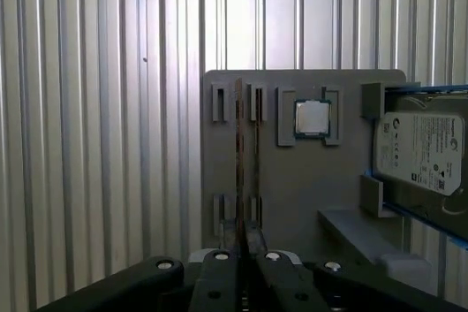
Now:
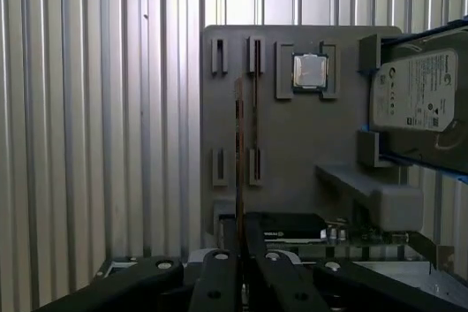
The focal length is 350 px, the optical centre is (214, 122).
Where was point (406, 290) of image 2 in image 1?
on the gripper
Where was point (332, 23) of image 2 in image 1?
[334, 65]
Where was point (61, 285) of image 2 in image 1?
out of view
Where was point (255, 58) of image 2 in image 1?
[257, 106]
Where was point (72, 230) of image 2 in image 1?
[72, 276]
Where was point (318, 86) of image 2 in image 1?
[320, 132]
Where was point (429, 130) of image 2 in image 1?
[435, 191]
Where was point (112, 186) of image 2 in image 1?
[112, 232]
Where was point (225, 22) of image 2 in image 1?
[226, 66]
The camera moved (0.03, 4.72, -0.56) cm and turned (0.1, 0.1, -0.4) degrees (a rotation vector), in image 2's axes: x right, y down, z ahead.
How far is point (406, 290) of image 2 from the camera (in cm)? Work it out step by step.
In image 1: it moves with the camera, so can't triangulate
Estimated depth: about 9.6 cm
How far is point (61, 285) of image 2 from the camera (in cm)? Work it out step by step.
In image 1: out of view, so can't triangulate
Estimated depth: about 36.8 cm
